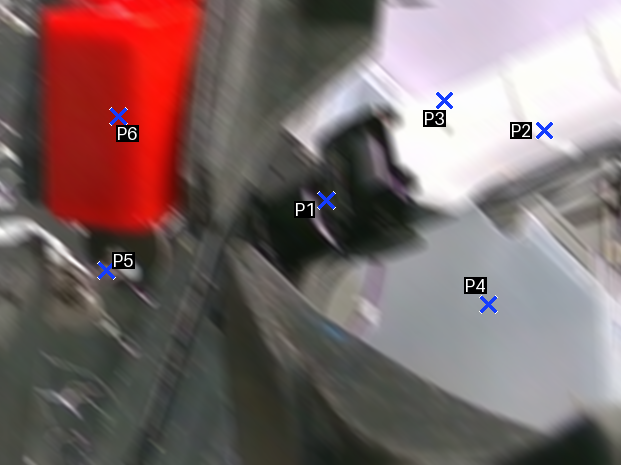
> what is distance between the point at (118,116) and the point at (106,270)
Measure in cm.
42.9 cm.
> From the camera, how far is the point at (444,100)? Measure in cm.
55.6 cm.
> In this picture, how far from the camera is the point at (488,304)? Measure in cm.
88.2 cm.
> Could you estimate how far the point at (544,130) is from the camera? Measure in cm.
52.2 cm.
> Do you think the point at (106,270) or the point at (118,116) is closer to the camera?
The point at (118,116).
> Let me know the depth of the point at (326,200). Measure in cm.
61.5 cm.
